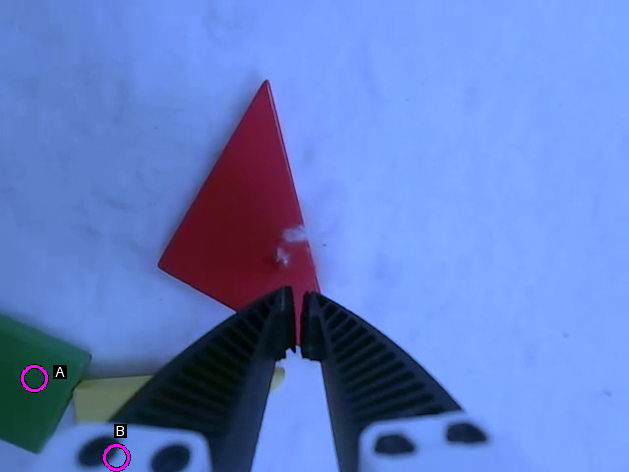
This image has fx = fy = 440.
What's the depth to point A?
From the viewpoint of this photo, point A is 13.8 cm away.
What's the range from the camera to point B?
Point B is at a depth of 7.0 cm.
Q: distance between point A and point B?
In the real scene, point A and point B are separated by 8.9 cm, point to point.
